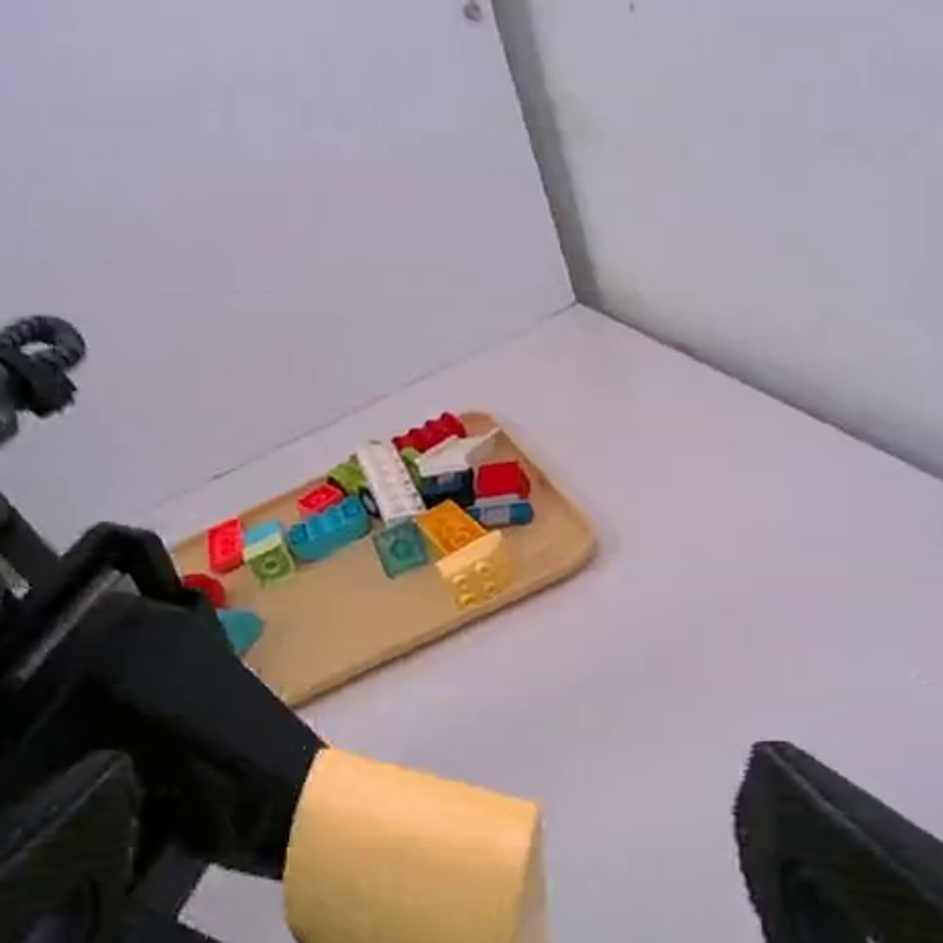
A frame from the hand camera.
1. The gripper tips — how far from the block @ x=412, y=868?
1.3 centimetres
